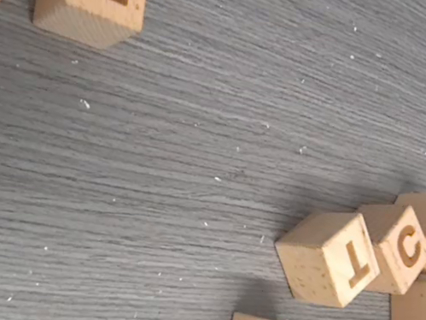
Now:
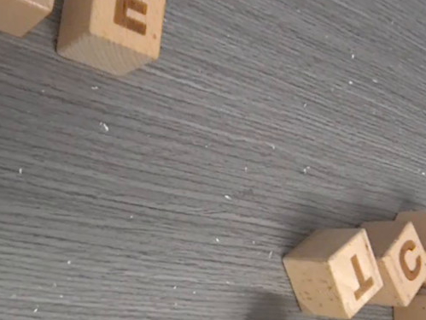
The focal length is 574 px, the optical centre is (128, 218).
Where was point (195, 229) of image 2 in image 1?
[182, 213]
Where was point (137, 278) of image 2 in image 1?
[119, 264]
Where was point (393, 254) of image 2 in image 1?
[391, 240]
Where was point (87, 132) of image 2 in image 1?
[66, 109]
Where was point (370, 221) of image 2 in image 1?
[369, 204]
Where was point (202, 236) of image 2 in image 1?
[190, 220]
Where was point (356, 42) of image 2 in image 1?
[359, 13]
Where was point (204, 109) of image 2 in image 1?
[193, 85]
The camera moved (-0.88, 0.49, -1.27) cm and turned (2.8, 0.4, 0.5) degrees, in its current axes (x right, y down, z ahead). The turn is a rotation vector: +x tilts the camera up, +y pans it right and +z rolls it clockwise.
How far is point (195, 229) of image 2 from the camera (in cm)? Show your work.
Same point in image 1: (182, 213)
Lens distortion: small
Without the rotation = (182, 213) rotated by (-2.8, -0.4, -0.5) degrees = (178, 241)
Shift in x = 178 − 195 = -17 px
Pixels from centre = 178 − 128 = 50 px
Depth = (focal length × move right − pixels from centre × move ahead) / shift = (574 × (-0.88) − 50 × (-1.27)) / (-17) = (-505.12 − (-63.5)) / (-17) = -441.62 / (-17) = 26.0 cm
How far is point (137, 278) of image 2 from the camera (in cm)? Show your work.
Same point in image 1: (119, 264)
Lens distortion: small
Without the rotation = (119, 264) rotated by (-2.8, -0.4, -0.5) degrees = (115, 292)
Shift in x = 115 − 137 = -22 px
Pixels from centre = 115 − 128 = -13 px
Depth = (focal length × move right − pixels from centre × move ahead) / shift = (574 × (-0.88) − (-13) × (-1.27)) / (-22) = (-505.12 − 16.51) / (-22) = -521.63 / (-22) = 23.7 cm
